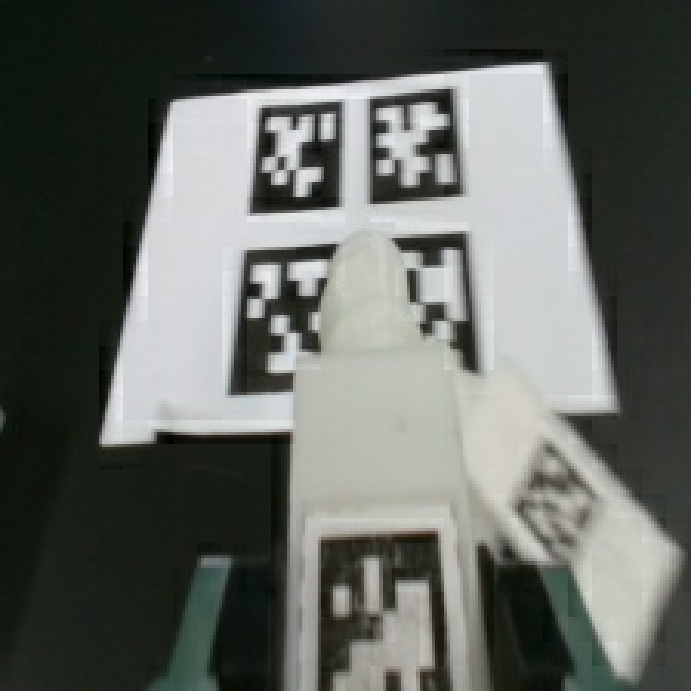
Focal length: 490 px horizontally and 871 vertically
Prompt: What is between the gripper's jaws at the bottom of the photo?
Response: A white part with a black-and-white marker

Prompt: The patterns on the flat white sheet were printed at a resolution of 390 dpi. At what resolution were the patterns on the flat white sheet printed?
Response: They were printed at 390 dpi.

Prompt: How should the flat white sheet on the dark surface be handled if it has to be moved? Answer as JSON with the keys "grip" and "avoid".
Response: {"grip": "hold it gently by its blank edges", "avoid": "creasing it or smudging the printed patterns"}

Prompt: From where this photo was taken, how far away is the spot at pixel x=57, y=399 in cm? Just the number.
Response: 21.6

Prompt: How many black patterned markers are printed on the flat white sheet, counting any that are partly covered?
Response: There are four markers on the sheet.

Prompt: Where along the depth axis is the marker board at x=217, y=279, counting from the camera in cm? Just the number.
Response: 23.3

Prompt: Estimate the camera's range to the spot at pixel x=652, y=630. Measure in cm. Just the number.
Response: 16.5

